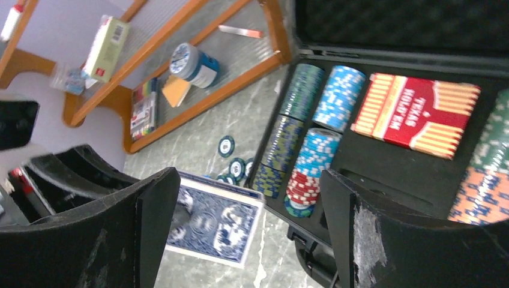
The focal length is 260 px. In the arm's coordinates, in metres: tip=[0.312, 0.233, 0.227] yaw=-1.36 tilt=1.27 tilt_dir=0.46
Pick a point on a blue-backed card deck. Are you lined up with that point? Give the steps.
Blue-backed card deck: pixel (212, 238)
Spot straight below the gripper: (350, 198)
Offset right in the image: about -0.080 m
Offset up in the image: about -0.038 m
Image right, in the arm's axes = (cos(yaw), sin(yaw)) = (cos(-1.36), sin(-1.36)) = (0.209, -0.978)
Image up, in the arm's axes = (-sin(yaw), cos(yaw)) = (0.978, 0.209)
Move = offset right * image right + offset up * image up = -0.080 * (0.209, -0.978) + (-0.038) * (0.978, 0.209) = (-0.054, 0.070) m
Target = tip + move = (0.312, 0.233) + (-0.054, 0.070) = (0.258, 0.303) m
Length of the move = sqrt((-0.054)^2 + 0.070^2) = 0.088 m
Lined up (within 0.02 m)? 0.088 >= 0.02, so no
